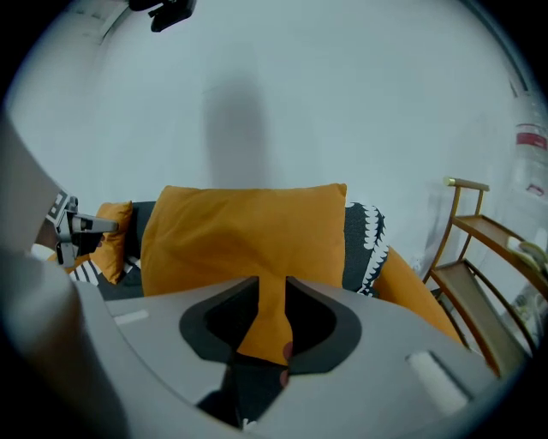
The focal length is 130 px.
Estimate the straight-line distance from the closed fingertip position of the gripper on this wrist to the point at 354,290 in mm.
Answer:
350

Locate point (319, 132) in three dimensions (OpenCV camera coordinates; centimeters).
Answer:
(12.0, -21.4, 29.7)

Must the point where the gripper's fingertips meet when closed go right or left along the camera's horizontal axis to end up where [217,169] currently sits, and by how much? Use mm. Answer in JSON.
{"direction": "left", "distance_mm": 170}

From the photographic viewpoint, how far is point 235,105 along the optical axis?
0.983 ft

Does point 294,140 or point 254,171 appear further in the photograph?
point 254,171

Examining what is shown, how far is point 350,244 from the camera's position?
0.309 meters

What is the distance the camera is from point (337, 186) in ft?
0.806

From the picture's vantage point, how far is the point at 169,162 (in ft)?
1.293

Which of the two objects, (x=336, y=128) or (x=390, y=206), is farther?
(x=390, y=206)

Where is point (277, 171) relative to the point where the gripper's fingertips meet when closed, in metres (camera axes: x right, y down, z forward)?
(0.018, -0.174, 0.247)

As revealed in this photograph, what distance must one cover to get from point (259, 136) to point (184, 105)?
0.307m

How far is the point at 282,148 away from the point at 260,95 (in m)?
0.167

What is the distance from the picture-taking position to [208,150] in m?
0.360

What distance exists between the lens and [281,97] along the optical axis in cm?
27.6

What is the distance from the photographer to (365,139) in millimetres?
280

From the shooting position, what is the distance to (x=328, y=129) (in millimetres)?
291

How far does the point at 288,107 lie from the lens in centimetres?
28.5

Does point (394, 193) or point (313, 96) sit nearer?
point (313, 96)

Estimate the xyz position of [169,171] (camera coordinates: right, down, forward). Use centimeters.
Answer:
(-40.7, -16.6, 40.7)

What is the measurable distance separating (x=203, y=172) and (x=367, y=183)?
51.3 cm

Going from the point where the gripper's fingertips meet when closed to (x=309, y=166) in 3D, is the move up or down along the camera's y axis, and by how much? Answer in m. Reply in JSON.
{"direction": "up", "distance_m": 0.182}

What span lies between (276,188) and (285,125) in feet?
0.575

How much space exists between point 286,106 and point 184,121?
0.342m

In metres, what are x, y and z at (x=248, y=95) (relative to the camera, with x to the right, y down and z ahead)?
(-0.071, -0.331, 0.284)

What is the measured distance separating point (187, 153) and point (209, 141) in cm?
9.7
